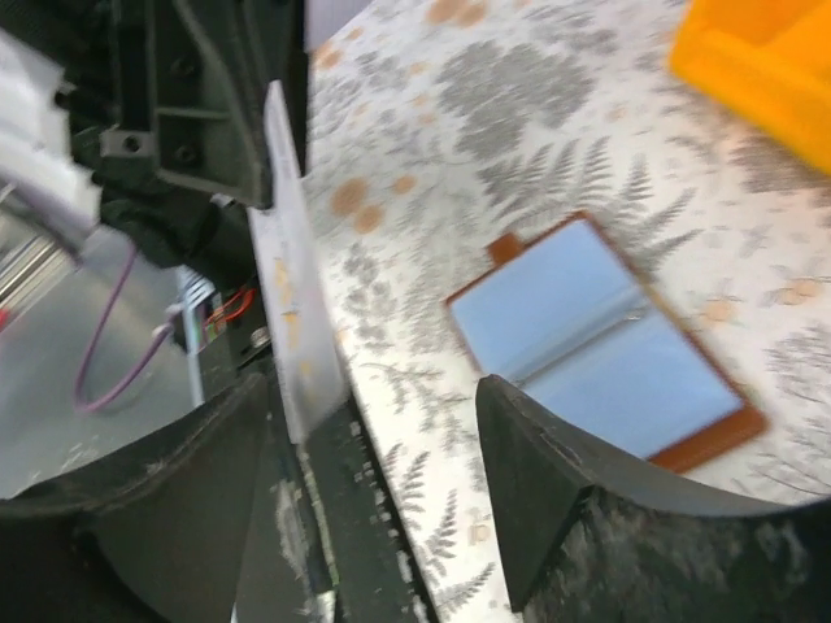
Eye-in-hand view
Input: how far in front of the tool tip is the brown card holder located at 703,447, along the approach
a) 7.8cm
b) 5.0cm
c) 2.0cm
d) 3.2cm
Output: d
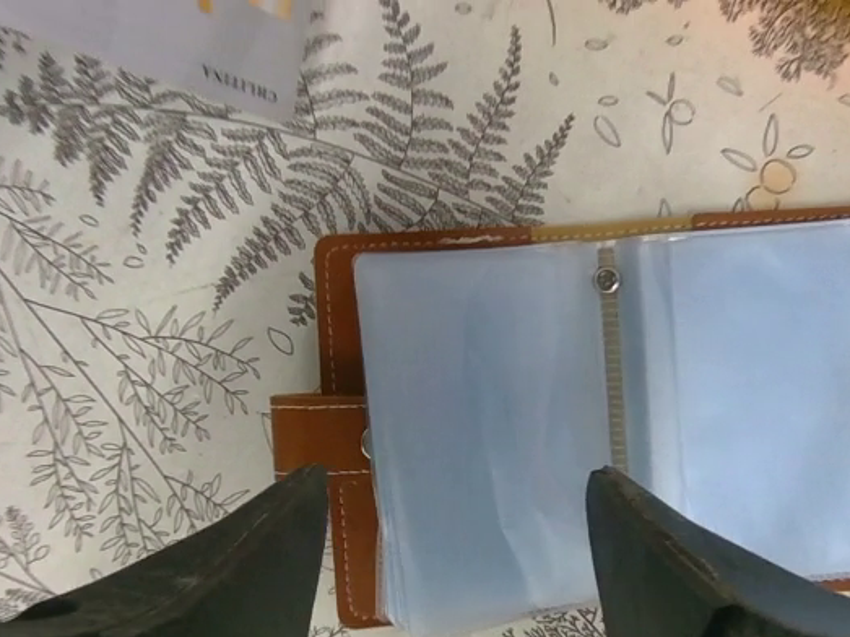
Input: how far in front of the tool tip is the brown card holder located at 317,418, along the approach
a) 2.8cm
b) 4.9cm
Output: a
